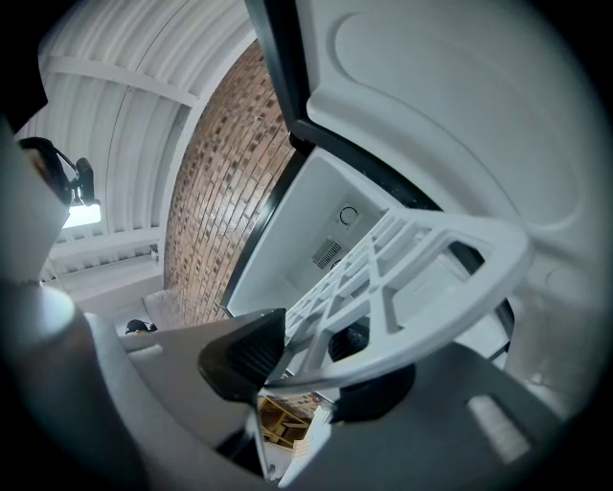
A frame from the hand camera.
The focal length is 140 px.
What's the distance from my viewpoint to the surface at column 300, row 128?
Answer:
It's 105 mm away.
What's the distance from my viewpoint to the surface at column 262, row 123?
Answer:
It's 555 mm away.
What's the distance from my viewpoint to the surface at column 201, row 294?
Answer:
It's 995 mm away.
